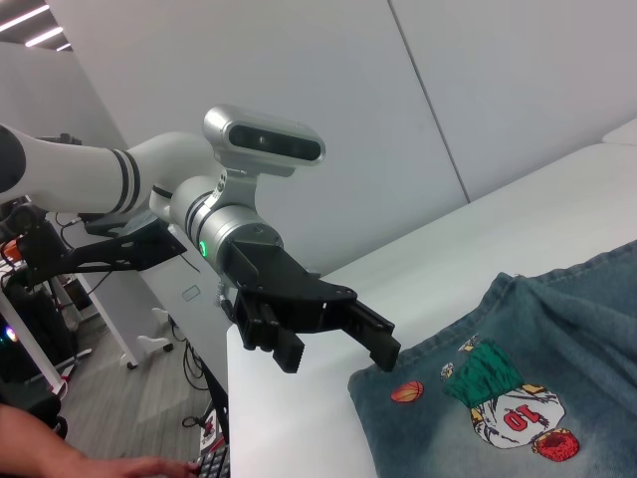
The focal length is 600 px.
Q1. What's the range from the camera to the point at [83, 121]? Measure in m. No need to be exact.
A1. ~2.63 m

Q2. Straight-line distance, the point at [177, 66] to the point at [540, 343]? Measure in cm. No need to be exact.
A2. ~54 cm

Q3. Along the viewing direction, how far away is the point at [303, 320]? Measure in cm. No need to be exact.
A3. ~42 cm

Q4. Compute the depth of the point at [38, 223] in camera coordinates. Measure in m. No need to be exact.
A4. ~1.37 m

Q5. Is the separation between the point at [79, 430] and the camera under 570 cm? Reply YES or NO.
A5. YES

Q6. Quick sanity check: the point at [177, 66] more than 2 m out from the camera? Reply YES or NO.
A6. NO

